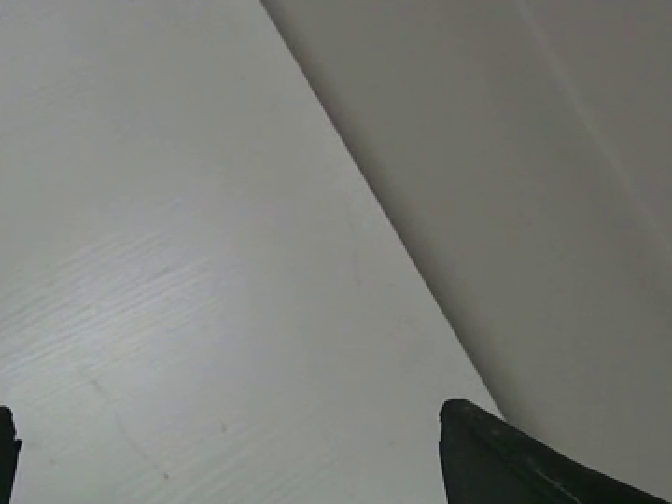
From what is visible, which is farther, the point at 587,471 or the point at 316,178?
the point at 316,178

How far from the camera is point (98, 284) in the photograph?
14.35 inches

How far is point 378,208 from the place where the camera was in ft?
1.410

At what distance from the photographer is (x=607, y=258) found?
0.318m

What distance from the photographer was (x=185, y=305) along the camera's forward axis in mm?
377

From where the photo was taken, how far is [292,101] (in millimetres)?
428

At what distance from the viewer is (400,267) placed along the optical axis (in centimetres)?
42.4

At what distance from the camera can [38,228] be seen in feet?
1.186

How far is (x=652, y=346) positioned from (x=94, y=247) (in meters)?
0.262

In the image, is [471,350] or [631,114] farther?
[471,350]

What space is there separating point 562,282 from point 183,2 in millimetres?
254

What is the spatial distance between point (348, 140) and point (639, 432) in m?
0.216

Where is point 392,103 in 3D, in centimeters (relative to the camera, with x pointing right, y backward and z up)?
(2.8, -38.9, 7.4)

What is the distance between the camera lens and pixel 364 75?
39.8 centimetres

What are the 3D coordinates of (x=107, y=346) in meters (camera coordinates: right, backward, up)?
(-0.115, -0.358, -0.047)

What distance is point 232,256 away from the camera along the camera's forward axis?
0.393m

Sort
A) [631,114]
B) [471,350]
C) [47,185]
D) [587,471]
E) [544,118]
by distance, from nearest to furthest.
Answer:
[587,471] → [631,114] → [544,118] → [47,185] → [471,350]

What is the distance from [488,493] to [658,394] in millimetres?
240

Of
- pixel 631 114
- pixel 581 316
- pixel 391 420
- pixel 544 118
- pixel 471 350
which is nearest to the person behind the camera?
pixel 631 114

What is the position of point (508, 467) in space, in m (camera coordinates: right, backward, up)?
(0.025, -0.109, -0.032)

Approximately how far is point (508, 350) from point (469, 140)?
0.384 feet

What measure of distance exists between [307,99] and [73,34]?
133 mm
